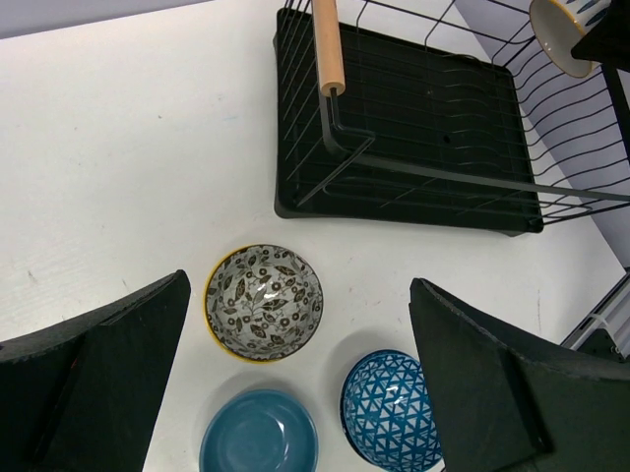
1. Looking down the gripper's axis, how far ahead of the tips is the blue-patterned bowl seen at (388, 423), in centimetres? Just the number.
2.4
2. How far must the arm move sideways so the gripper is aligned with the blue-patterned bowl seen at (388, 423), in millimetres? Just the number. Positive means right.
82
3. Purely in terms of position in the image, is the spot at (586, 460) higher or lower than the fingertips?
lower
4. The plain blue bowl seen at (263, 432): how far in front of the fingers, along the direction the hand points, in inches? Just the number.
0.7
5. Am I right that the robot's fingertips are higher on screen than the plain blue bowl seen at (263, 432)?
yes
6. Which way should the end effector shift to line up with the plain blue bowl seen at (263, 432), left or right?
left
